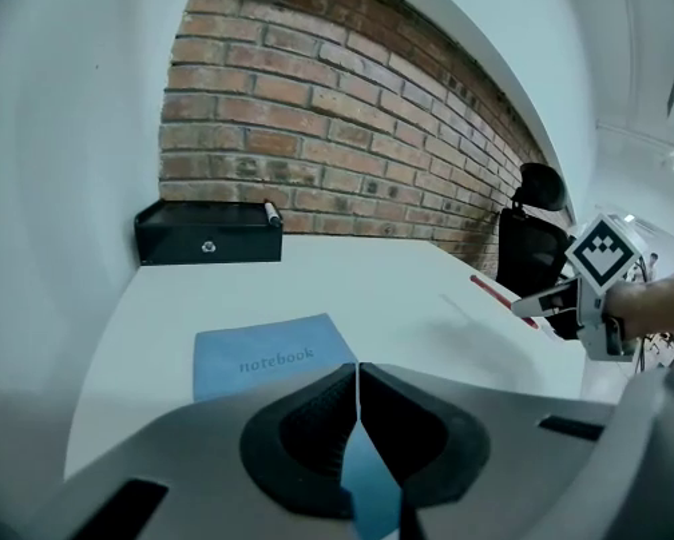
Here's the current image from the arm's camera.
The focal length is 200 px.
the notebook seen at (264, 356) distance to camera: 181 mm.
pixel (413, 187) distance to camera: 589 mm.
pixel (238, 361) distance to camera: 170 mm.
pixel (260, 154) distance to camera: 384 mm.
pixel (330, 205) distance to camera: 509 mm.
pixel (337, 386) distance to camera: 86 mm.
